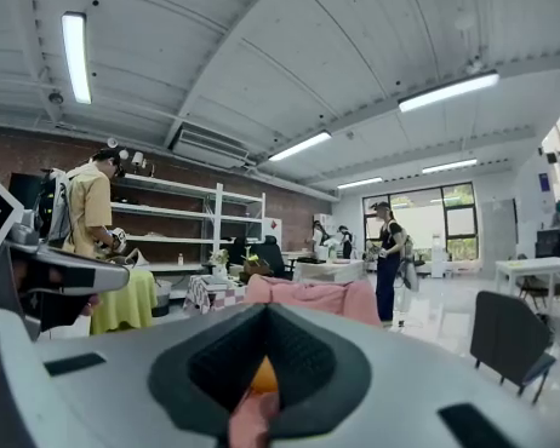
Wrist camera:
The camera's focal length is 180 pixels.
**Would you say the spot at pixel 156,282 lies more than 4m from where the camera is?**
nope

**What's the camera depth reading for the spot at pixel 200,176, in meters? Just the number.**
3.30

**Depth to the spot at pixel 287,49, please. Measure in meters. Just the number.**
1.33

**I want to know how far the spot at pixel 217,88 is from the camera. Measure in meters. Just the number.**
1.82

